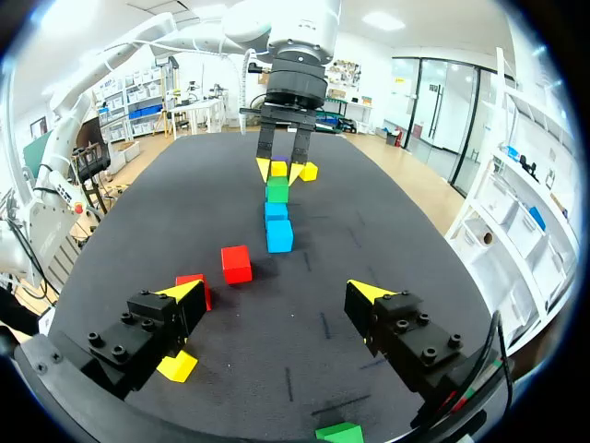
<question>If you set aside whichever of the red cube at column 236, row 267 and the yellow cube at column 308, row 174 is farther from the camera, is the yellow cube at column 308, row 174 what remains?</question>
<answer>no</answer>
<question>Suppose the wrist-camera picture is spun 180 degrees. Of the red cube at column 236, row 267 or the yellow cube at column 308, row 174, which ends up closer to the image's bottom?</question>
<answer>the yellow cube</answer>
